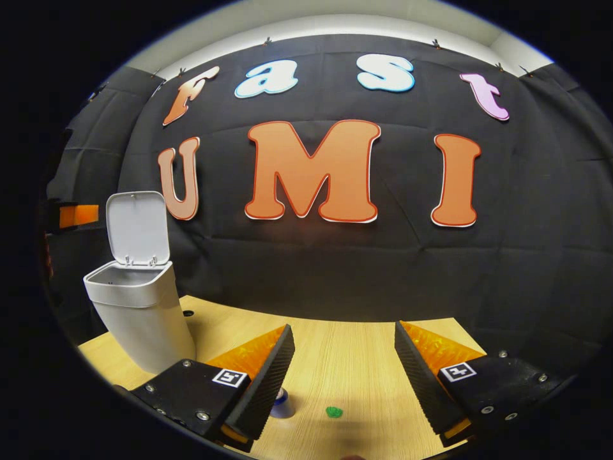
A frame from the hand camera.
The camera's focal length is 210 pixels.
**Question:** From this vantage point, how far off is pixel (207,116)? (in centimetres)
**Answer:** 55.9 centimeters

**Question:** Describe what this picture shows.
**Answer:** A fisheye view past two gripper fingers shows a light wooden table with an open white bin and a small green object on it, in front of a black curtain with big letters reading "Fast UMI".

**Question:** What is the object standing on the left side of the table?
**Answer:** A white bin with its lid open

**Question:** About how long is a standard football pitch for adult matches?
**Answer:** It is usually about 100 to 110 metres long.

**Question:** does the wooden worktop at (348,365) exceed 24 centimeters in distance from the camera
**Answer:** yes

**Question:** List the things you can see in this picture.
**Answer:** Gripper fingers, open white bin, wooden table, small green object, small blue object, black curtain, large colourful letters

